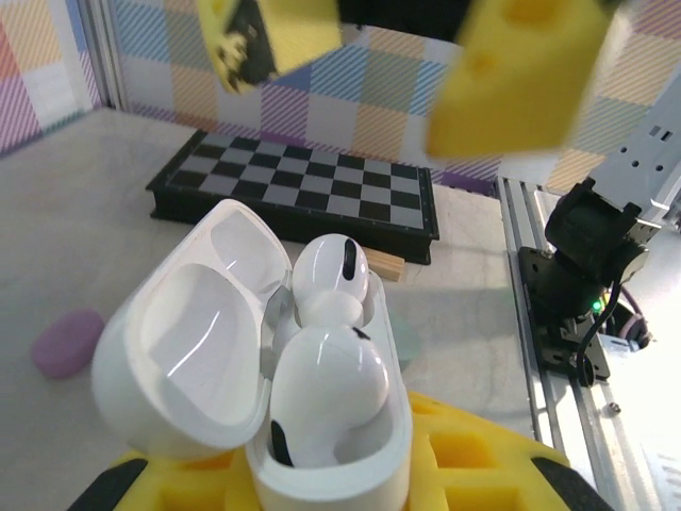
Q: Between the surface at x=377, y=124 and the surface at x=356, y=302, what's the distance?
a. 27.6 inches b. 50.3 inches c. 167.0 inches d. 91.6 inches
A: a
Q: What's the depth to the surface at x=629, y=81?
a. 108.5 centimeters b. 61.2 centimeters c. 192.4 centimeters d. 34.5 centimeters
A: b
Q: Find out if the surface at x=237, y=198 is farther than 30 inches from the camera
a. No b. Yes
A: a
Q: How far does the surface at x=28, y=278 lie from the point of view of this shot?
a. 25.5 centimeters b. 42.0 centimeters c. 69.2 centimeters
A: b
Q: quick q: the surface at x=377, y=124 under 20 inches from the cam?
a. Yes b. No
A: b
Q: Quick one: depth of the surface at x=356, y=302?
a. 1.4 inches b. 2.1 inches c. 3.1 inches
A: c
